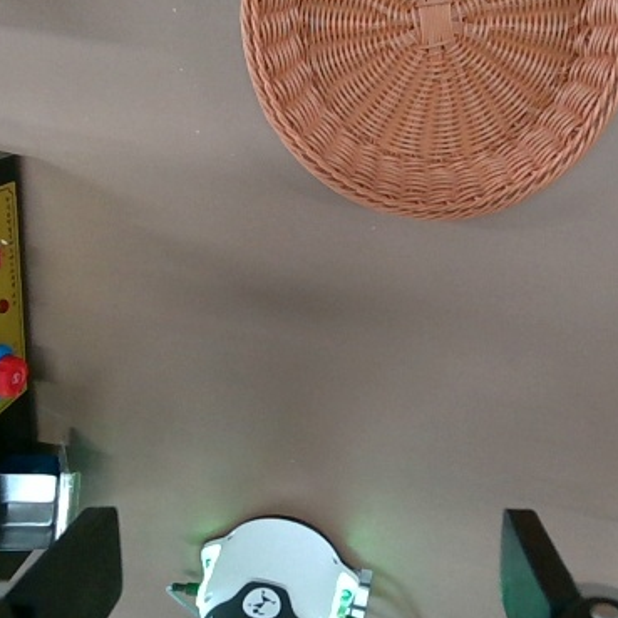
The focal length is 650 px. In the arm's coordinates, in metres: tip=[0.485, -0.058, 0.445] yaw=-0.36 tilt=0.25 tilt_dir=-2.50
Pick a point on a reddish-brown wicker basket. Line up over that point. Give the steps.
Reddish-brown wicker basket: pixel (444, 46)
Where the gripper would land: (413, 194)
Offset right in the picture ≈ 0.022 m
Offset up in the picture ≈ 0.113 m
Picture right, in the arm's axes = (cos(yaw), sin(yaw)) = (cos(-0.36), sin(-0.36)) = (0.936, -0.352)
Picture up, in the arm's axes = (-sin(yaw), cos(yaw)) = (0.352, 0.936)
Move = offset right × picture right + offset up × picture up = 0.022 × (0.936, -0.352) + 0.113 × (0.352, 0.936) = (0.060, 0.098) m
Target = tip + move = (0.485, -0.058) + (0.060, 0.098) = (0.545, 0.040) m
Distance to move = √(0.060² + 0.098²) = 0.115 m
Lined up to begin with (within 0.02 m)? 0.115 ≥ 0.02, so no
